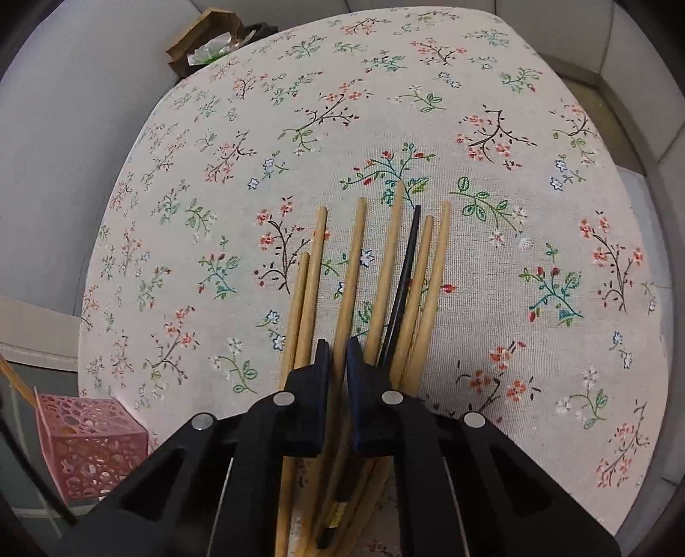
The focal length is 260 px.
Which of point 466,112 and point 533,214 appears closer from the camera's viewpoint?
point 533,214

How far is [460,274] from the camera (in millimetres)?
119

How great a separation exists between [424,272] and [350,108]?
13.4 cm

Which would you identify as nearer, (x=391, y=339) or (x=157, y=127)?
(x=391, y=339)

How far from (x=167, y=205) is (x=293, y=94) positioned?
0.155 m

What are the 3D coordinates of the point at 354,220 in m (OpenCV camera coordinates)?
(0.009, -0.035, 0.143)

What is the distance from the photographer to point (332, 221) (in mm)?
147

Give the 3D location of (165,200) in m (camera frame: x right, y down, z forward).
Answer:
(-0.168, -0.081, 0.209)

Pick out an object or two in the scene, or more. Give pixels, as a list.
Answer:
- pink perforated holder (85, 445)

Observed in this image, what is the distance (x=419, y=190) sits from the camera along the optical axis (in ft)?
0.443

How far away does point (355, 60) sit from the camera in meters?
0.177

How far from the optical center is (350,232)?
14.2 centimetres

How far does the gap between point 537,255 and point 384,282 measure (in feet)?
0.276

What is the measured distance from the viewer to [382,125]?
0.152 metres

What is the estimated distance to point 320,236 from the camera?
0.480ft

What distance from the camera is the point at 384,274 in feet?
0.424

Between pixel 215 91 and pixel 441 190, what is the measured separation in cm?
30.4

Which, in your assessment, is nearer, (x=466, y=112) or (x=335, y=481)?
(x=335, y=481)
